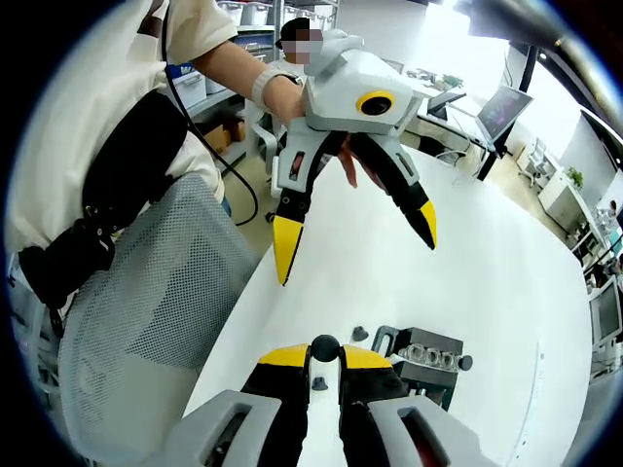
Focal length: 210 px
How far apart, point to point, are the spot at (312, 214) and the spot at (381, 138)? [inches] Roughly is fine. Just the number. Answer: 8
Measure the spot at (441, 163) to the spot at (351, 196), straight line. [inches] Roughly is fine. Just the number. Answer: 14
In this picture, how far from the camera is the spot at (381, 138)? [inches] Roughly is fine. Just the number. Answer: 7
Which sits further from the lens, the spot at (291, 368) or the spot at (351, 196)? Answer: spot at (351, 196)
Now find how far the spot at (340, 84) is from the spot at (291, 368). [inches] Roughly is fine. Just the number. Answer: 6
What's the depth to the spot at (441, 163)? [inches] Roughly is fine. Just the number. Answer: 19
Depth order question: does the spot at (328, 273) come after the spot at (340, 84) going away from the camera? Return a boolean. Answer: true
